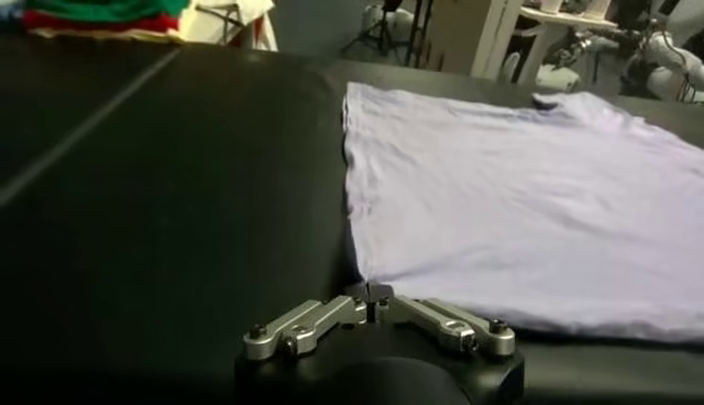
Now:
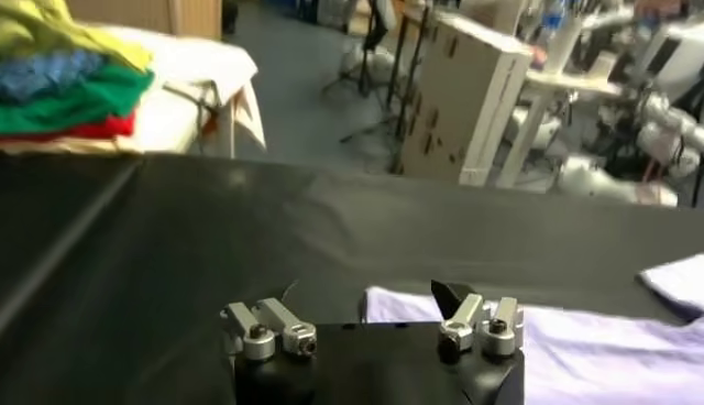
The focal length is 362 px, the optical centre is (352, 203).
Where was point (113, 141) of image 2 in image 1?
[166, 33]
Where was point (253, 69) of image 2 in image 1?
[270, 4]
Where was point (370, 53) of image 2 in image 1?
[390, 11]
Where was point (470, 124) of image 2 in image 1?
[469, 61]
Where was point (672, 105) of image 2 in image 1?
[681, 46]
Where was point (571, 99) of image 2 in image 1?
[584, 44]
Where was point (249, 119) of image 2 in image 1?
[267, 47]
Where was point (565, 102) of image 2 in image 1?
[576, 47]
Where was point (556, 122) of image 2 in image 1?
[573, 74]
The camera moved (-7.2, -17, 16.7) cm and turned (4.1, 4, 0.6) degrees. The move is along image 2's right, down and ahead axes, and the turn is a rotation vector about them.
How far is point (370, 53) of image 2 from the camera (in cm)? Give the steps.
In image 1: (390, 11)
Lens distortion: small
Corrected for the turn = (390, 11) rotated by (-4.1, -4, -0.6) degrees = (362, 44)
Shift in y = 44 - 53 = -9 px, too small to triangulate
Estimated depth: about 355.1 cm
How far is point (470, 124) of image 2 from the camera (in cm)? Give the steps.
In image 1: (469, 61)
Lens distortion: small
Corrected for the turn = (469, 61) rotated by (-4.1, -4, -0.6) degrees = (438, 92)
Shift in x = 438 - 470 = -32 px
Pixels from centre = 438 - 352 = 86 px
Depth = (focal length * move right - pixels from centre * move ahead) / shift = (362 * (-7.2) - 86 * 16.7) / (-32) = (-2606.4 - 1436.2) / (-32) = -4042.6 / (-32) = 126.3 cm
